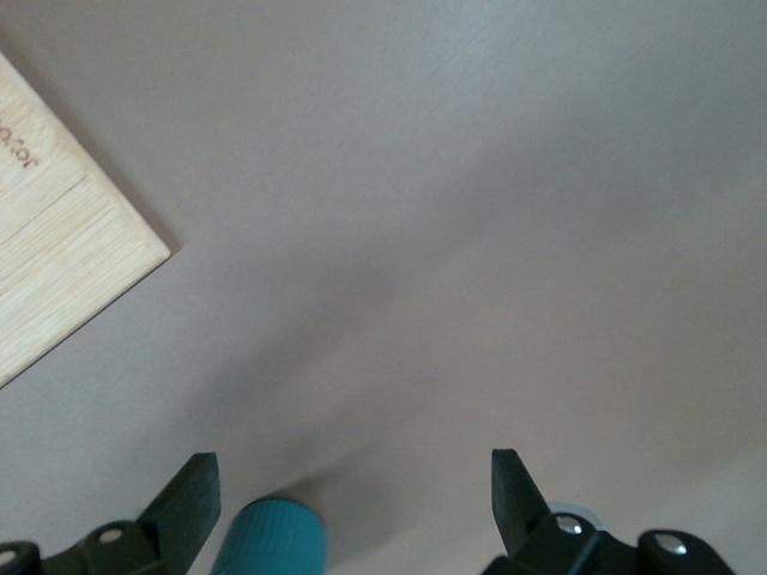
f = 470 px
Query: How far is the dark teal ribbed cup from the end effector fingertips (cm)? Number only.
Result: 18.4
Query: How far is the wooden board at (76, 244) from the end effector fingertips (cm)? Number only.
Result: 23.9
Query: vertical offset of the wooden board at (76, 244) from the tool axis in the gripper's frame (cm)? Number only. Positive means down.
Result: -7.3
